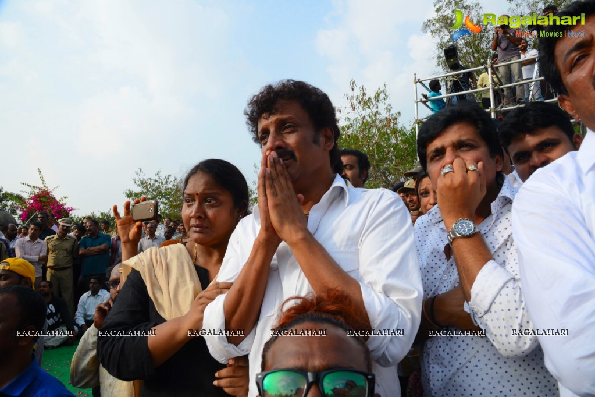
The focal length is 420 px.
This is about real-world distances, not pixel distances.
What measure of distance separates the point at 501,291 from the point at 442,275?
1.57 feet

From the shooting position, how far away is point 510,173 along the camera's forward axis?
10.8 ft

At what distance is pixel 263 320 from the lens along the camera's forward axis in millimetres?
1670

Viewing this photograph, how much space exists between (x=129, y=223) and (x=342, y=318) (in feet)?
8.01

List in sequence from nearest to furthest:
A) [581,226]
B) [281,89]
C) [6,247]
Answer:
[581,226] → [281,89] → [6,247]

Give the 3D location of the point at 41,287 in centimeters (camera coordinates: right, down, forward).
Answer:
(-435, 151, 712)

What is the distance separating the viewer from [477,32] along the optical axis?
65.3 ft

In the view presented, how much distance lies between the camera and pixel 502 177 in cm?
216

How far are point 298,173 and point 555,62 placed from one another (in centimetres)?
120

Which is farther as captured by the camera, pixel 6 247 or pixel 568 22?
pixel 6 247

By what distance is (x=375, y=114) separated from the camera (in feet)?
54.7

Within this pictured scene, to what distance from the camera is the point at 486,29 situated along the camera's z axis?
22.5m

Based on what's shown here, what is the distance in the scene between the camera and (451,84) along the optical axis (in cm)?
974

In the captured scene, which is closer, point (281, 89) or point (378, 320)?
point (378, 320)

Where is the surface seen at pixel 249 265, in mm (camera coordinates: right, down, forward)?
(-193, 266, 1671)

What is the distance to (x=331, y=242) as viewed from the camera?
1759mm

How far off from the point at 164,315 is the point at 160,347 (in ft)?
0.85

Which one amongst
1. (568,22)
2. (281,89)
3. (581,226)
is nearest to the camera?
(581,226)

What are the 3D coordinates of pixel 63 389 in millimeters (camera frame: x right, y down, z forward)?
(-1428, 1164, 2549)

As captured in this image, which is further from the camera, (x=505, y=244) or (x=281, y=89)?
(x=281, y=89)

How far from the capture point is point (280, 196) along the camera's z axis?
176 cm

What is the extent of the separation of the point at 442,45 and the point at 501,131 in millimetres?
23302

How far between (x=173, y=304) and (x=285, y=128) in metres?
1.10
